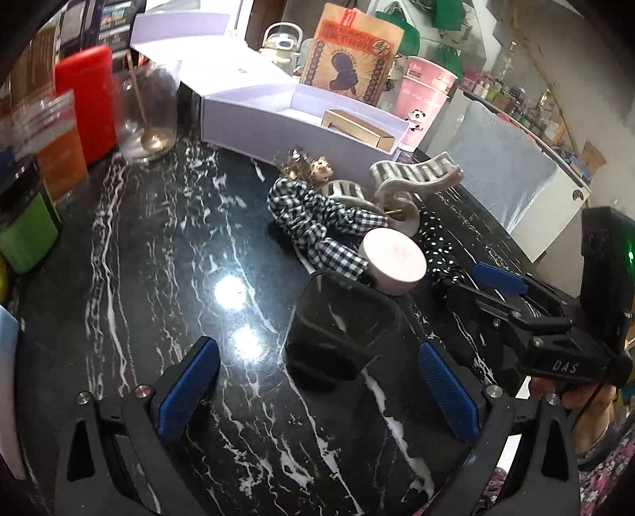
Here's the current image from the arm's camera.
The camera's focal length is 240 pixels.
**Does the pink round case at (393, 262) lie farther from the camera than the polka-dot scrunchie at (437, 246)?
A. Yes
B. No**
B

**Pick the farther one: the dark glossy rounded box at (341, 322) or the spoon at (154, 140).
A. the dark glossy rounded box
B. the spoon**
B

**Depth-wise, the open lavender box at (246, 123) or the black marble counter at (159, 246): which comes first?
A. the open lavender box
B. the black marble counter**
B

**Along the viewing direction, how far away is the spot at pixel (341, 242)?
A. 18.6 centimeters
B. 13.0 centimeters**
A

